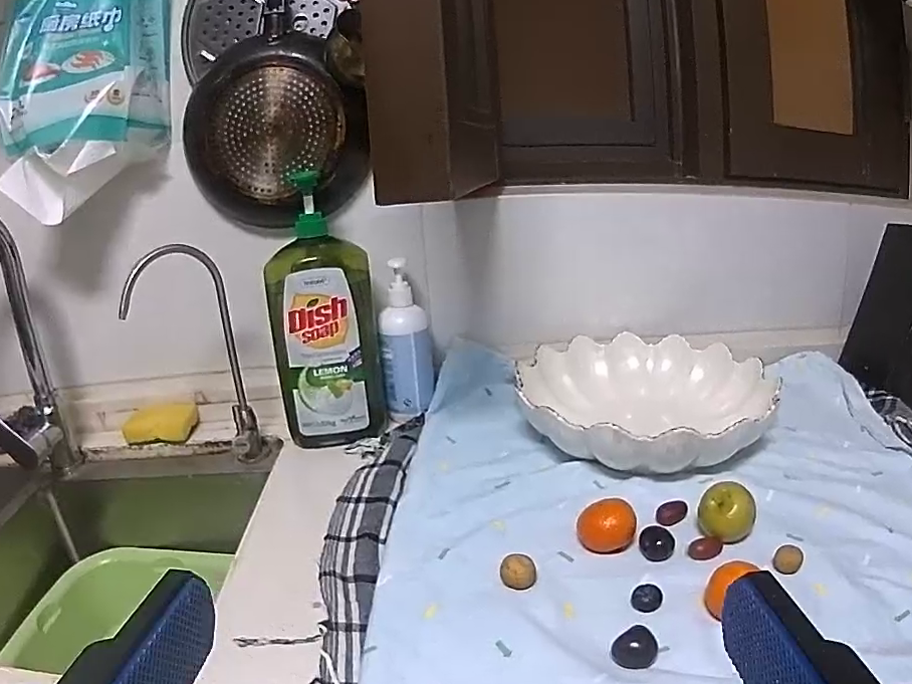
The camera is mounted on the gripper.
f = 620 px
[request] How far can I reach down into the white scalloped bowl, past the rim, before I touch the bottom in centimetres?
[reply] 6.0 cm
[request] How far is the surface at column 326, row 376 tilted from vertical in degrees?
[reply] 1°
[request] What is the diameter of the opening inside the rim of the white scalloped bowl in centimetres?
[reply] 26.6 cm
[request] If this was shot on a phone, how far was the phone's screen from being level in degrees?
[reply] 73°
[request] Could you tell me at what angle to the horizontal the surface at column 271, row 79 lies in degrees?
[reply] 89°
